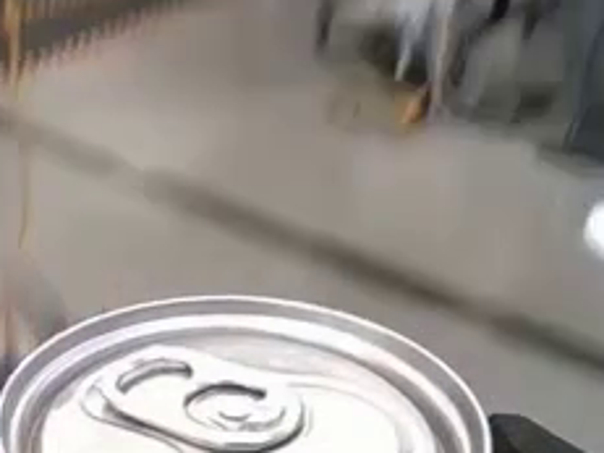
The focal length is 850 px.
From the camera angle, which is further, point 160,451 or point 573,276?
point 573,276

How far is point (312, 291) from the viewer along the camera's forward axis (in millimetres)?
1875

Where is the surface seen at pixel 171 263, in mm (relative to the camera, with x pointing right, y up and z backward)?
(-303, -83, -1956)

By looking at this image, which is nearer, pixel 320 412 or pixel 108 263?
pixel 320 412

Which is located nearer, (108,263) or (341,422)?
(341,422)

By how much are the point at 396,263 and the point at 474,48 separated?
113.6 centimetres

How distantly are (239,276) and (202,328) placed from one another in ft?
5.967

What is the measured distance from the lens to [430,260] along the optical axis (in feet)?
6.528

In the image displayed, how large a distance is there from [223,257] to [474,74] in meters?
1.214

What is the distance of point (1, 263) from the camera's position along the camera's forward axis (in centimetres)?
193.4

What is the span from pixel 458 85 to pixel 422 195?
2.109 ft

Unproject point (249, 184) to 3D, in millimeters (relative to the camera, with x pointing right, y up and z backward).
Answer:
(-146, 107, -2292)

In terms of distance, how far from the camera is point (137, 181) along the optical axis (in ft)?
7.570

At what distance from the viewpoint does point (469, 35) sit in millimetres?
2860

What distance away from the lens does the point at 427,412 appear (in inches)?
3.86

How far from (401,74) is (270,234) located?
3.080 ft

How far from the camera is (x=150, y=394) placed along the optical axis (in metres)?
0.096

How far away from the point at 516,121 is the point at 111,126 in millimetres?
1175

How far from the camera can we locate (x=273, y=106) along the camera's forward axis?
9.107ft

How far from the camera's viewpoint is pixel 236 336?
0.109 meters

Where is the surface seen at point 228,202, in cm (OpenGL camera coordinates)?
(-19.3, 5.8, -220.2)
